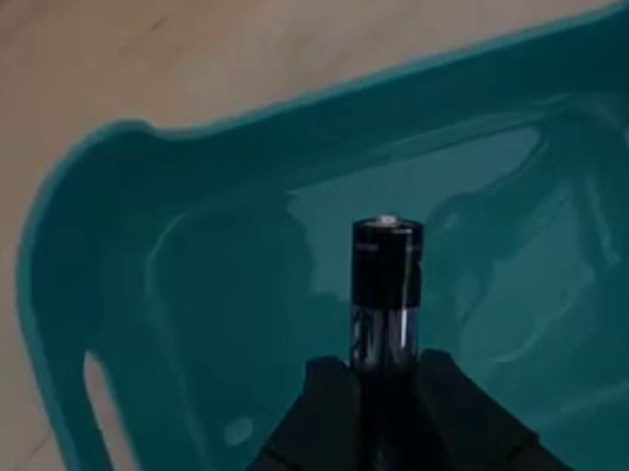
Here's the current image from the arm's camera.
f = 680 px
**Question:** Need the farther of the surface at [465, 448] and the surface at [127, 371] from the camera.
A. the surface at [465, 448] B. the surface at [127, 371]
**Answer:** B. the surface at [127, 371]

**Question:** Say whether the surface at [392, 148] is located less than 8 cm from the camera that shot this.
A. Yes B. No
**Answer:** B. No

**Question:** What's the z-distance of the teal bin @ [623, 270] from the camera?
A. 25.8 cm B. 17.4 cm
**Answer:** B. 17.4 cm

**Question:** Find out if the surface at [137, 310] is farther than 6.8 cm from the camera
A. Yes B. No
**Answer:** A. Yes

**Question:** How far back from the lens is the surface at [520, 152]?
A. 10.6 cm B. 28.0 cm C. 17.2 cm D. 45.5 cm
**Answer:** C. 17.2 cm

